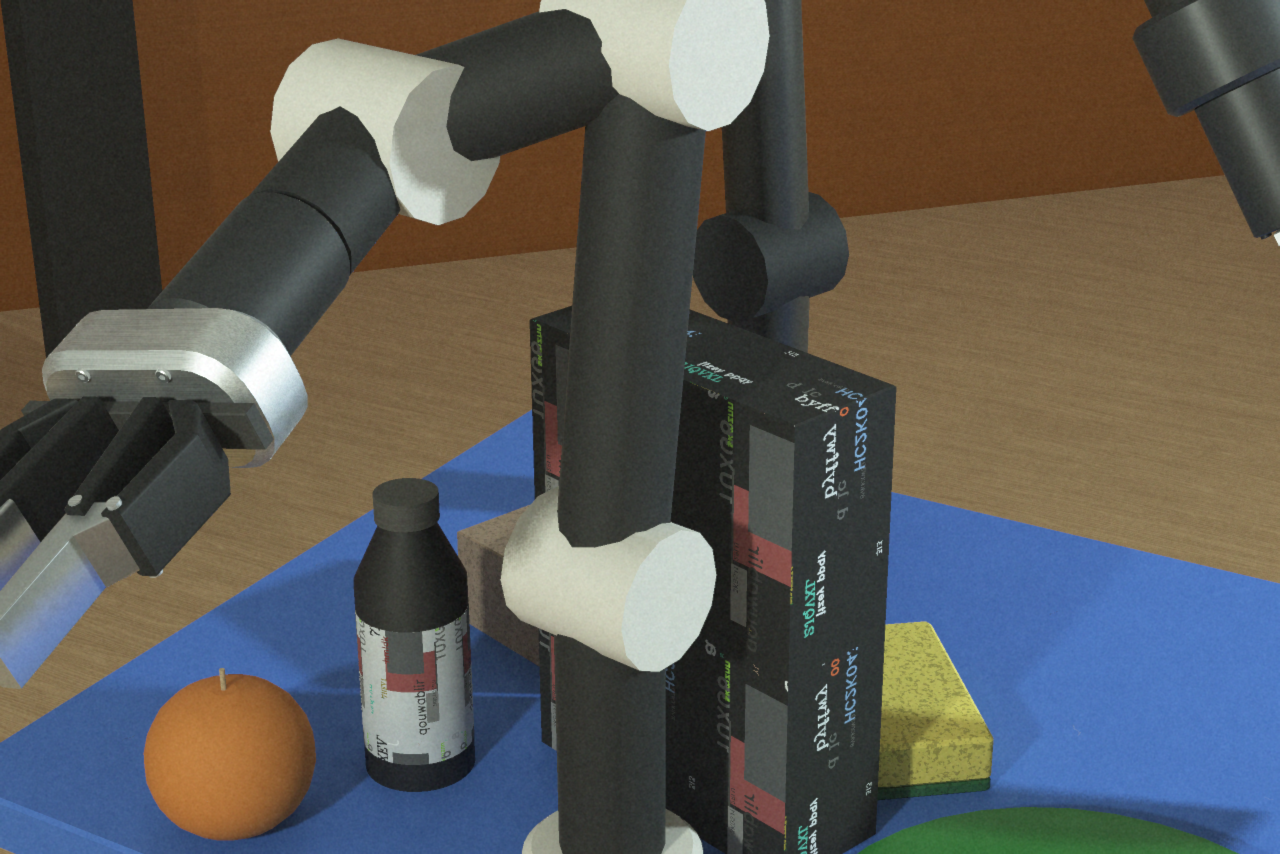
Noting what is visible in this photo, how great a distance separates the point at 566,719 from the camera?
867 millimetres

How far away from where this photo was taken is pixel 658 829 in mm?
891

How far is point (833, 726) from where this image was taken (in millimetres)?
923

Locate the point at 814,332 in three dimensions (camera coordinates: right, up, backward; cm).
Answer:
(30.4, 16.4, -371.7)

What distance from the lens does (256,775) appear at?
36.85 inches

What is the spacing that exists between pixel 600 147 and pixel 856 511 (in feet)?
0.66

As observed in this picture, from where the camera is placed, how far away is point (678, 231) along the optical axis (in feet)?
2.61

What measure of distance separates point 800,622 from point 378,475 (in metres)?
2.35

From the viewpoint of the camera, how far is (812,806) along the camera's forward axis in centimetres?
93.0

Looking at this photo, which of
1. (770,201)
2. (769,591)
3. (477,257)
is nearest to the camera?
(769,591)

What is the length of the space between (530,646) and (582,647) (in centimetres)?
26.8

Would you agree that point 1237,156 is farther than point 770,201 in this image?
No

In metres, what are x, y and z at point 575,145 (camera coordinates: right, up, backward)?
(-0.122, 0.534, -4.054)

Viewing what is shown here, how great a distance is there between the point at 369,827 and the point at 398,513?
5.78 inches

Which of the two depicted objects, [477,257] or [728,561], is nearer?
[728,561]

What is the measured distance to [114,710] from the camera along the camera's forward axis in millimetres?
1074

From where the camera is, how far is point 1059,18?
14.016ft

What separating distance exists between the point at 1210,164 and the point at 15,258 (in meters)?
2.44

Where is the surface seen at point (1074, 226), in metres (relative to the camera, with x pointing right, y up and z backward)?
(0.861, 0.397, -4.235)

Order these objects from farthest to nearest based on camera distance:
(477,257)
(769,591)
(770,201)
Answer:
(477,257), (770,201), (769,591)

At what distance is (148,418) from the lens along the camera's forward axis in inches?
26.01

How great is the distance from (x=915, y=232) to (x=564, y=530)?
344.4 centimetres

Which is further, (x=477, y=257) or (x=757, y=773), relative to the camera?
(x=477, y=257)
